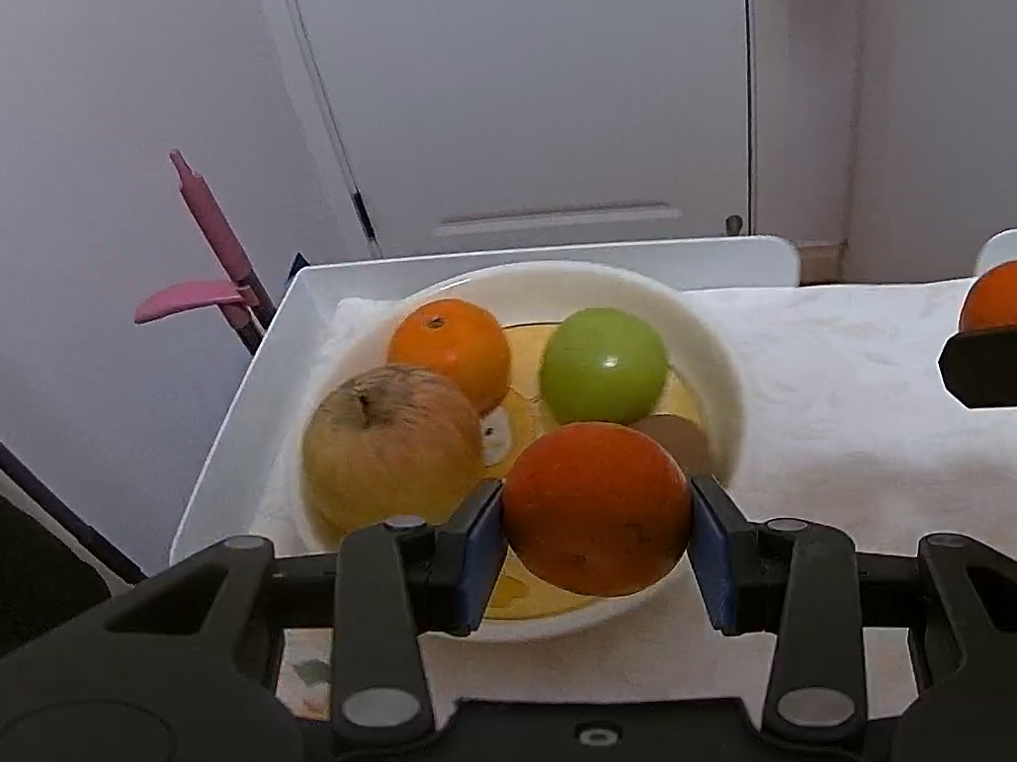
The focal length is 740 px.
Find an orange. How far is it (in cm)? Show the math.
Pixel: (452, 337)
Edges: (404, 318), (509, 376)
Span in pixels = √((509 - 404)² + (376 - 318)²) = 120 px
Actual span ≈ 5.4 cm
Depth = focal length · actual span / span in pixels = 740 · 5.4 / 120 = 33.3 cm
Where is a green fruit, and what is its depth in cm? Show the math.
Pixel: (606, 364)
Edges: (541, 365), (668, 365)
Span in pixels = 668 - 541 = 127 px
Actual span ≈ 5.3 cm
Depth = focal length · actual span / span in pixels = 740 · 5.3 / 127 = 30.9 cm
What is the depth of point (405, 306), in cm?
35.8
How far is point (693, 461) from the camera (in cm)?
26.9
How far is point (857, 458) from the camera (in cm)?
30.5
